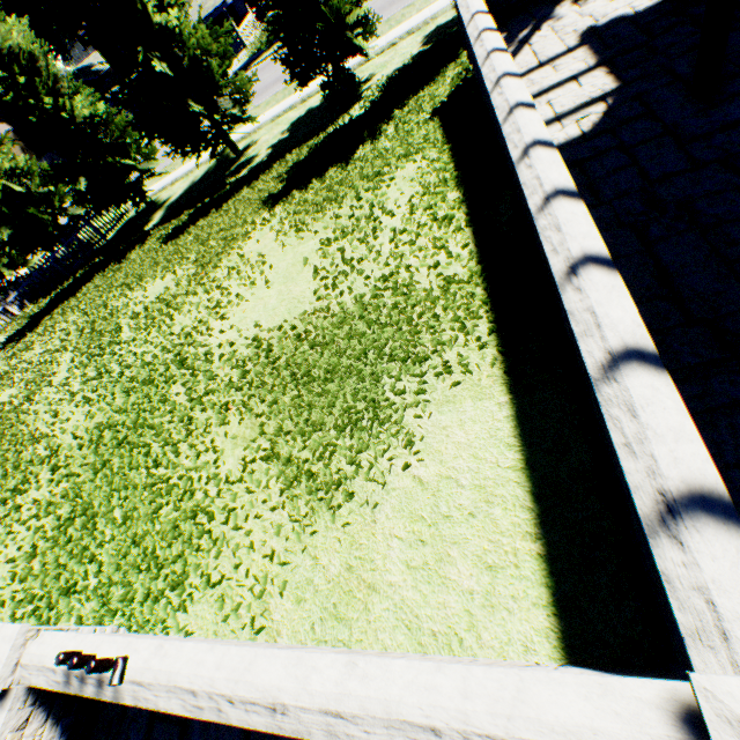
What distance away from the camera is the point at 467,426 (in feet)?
10.7

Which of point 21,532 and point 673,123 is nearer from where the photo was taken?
point 673,123

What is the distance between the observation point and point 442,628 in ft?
8.53

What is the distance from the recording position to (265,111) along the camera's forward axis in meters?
17.2

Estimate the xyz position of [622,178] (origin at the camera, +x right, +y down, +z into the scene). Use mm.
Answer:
(2591, -1963, 3795)

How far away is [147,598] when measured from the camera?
391cm

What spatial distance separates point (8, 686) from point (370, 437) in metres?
3.53

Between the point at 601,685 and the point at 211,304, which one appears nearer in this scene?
the point at 601,685

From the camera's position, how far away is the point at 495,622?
97.6 inches

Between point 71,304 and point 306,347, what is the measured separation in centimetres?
1159

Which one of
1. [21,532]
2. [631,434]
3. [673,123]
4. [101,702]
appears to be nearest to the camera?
[631,434]

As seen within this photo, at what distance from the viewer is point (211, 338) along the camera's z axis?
638 centimetres

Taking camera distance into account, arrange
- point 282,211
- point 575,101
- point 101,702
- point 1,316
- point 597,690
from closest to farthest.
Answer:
point 597,690
point 101,702
point 575,101
point 282,211
point 1,316

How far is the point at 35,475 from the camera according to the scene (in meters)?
6.45

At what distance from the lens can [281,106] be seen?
16344 mm

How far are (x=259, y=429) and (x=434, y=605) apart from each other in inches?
106

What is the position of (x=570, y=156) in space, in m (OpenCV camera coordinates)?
(2.34, -2.48, 4.31)

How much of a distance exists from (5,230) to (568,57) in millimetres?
22921

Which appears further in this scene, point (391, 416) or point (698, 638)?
point (391, 416)

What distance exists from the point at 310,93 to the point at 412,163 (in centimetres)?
1214

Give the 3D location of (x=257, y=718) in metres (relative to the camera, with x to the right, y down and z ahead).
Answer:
(-0.62, 1.93, 2.05)

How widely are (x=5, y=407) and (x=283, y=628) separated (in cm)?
1030

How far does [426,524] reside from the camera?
9.86 feet
